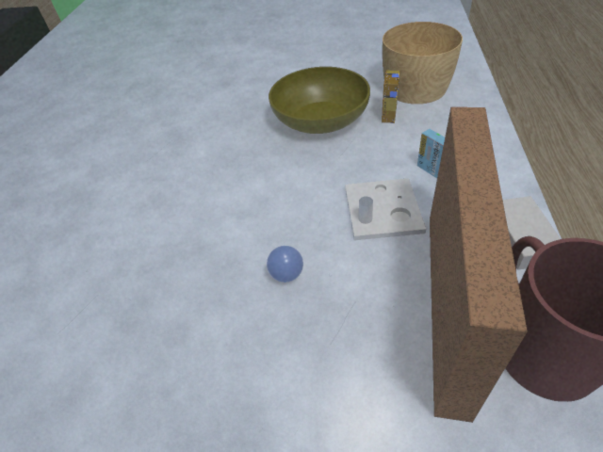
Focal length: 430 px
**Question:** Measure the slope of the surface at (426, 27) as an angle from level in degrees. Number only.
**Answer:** 89

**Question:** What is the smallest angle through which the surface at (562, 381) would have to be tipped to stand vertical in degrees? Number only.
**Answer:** 2

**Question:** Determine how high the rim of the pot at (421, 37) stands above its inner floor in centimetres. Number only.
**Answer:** 9

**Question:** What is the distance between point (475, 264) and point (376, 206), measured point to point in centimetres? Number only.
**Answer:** 27

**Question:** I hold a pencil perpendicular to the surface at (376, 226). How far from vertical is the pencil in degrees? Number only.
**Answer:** 1

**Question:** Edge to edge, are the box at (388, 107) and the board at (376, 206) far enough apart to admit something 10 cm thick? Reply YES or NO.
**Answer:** YES.

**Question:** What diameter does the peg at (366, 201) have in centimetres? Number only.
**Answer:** 2

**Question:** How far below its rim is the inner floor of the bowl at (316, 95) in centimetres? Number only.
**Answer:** 5

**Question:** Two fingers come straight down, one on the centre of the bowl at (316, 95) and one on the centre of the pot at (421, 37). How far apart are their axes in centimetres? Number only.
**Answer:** 19

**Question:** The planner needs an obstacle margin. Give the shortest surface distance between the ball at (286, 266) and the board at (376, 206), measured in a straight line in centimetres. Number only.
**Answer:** 8

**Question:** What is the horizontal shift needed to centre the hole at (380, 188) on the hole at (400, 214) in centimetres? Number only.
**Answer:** 6

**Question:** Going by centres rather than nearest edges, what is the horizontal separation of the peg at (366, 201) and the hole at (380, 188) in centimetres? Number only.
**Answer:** 6

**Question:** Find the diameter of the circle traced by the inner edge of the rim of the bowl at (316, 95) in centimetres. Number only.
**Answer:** 16

